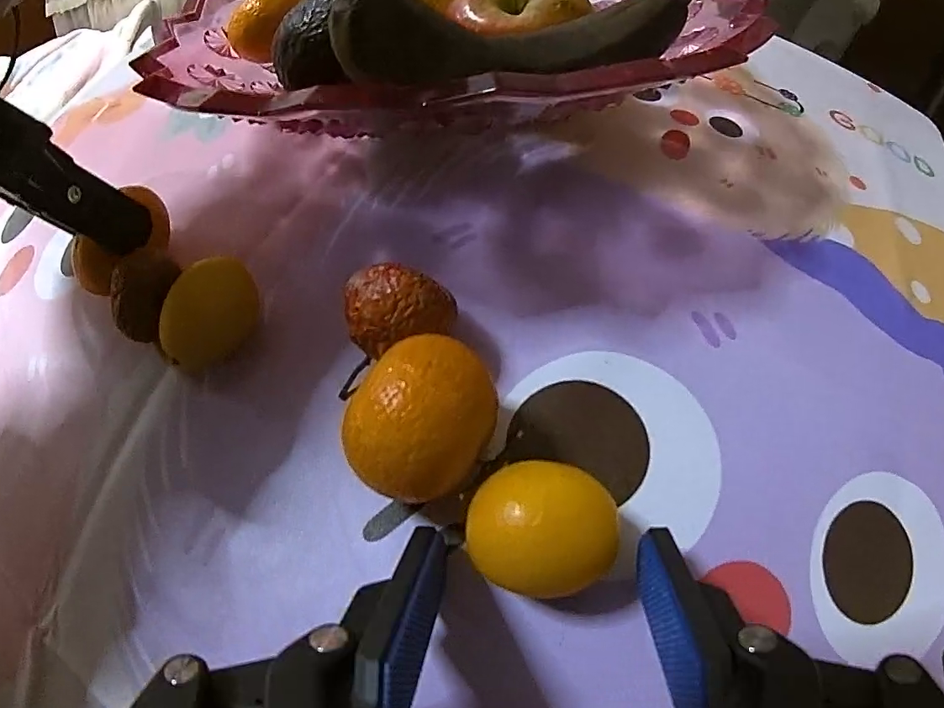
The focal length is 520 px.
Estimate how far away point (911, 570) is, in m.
0.133
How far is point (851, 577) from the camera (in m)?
0.131
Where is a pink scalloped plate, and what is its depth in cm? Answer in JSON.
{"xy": [191, 71], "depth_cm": 13.9}
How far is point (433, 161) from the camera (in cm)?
18.9
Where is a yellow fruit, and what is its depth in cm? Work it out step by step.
Position in the image: (540, 526)
Edge pixels: (467, 518), (619, 541)
Apparent size = sqrt((619 - 467)^2 + (541 - 518)^2) = 154 px
Real size: about 3.4 cm
Depth = focal length * real size / apparent size = 520 * 3.4 / 154 = 11.5 cm
